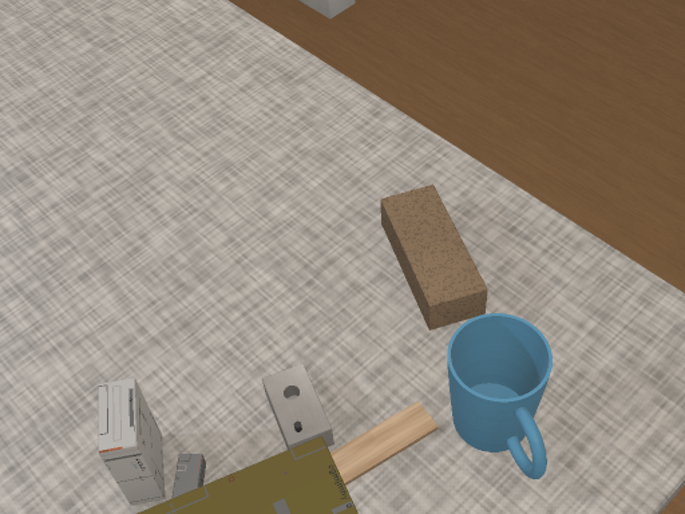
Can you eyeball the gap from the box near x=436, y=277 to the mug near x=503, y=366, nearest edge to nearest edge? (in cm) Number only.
6
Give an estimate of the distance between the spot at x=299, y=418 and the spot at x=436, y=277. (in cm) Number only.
17
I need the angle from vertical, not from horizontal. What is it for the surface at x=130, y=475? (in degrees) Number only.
0
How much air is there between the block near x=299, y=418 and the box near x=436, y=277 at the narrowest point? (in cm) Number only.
11
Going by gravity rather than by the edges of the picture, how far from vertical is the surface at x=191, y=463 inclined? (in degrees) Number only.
89
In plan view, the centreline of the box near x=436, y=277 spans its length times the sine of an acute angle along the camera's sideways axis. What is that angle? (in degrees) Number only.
13
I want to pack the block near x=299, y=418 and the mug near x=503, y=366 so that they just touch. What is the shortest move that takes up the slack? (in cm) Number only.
9
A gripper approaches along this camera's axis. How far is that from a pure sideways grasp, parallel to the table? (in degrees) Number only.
52
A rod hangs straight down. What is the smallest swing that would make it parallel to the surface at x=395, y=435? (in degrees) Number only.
90
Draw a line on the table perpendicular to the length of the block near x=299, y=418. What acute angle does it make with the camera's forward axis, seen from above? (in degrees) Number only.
68
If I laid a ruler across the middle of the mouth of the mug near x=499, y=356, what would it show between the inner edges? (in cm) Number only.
7
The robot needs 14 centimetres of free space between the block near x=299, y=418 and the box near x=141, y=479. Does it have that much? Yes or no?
no
